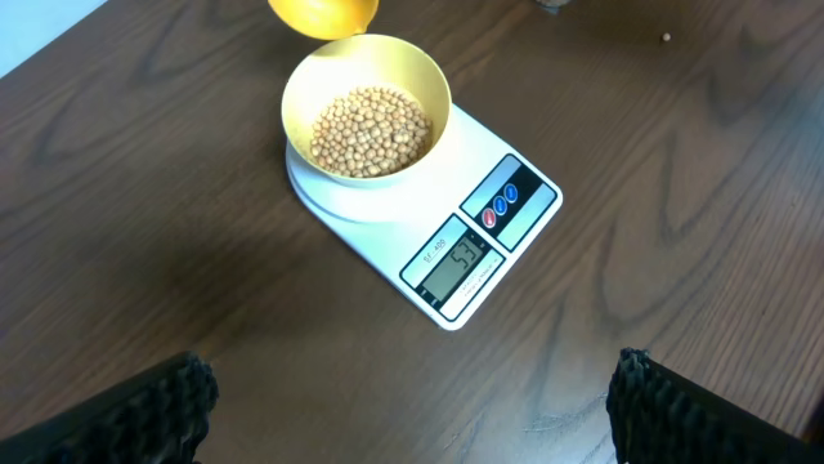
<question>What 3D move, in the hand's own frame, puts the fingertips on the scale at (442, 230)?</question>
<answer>Right by 0.021 m / down by 0.070 m / forward by 0.224 m</answer>
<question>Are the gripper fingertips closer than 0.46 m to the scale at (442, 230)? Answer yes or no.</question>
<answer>Yes</answer>
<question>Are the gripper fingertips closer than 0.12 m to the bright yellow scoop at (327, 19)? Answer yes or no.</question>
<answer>No</answer>
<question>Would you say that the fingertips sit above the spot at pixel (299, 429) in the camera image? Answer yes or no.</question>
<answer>Yes</answer>
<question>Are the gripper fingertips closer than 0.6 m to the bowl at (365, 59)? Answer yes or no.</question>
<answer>Yes</answer>
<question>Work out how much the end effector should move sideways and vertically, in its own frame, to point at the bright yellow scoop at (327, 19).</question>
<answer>Left by 0.054 m / up by 0.077 m</answer>
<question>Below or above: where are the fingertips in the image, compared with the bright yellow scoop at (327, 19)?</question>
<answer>Below</answer>
